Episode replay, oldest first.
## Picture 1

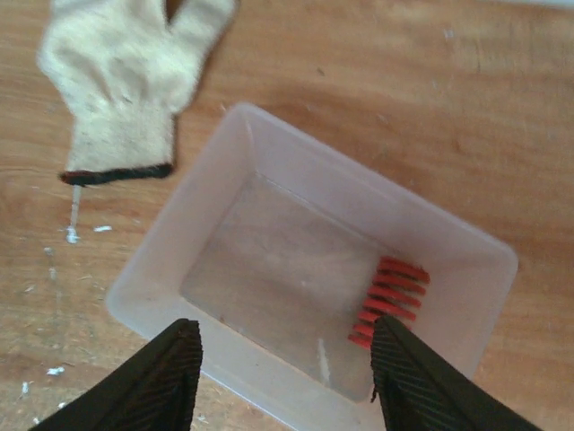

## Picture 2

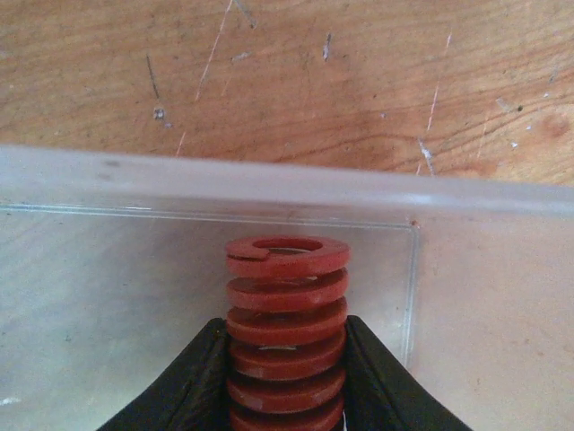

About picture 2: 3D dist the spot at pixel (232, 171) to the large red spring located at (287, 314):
1.7 in
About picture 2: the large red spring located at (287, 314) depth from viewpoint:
3.0 in
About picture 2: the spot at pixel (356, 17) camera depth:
4.0 in
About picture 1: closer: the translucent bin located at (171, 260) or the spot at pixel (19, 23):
the translucent bin located at (171, 260)
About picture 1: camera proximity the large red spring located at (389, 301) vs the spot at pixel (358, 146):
the large red spring located at (389, 301)
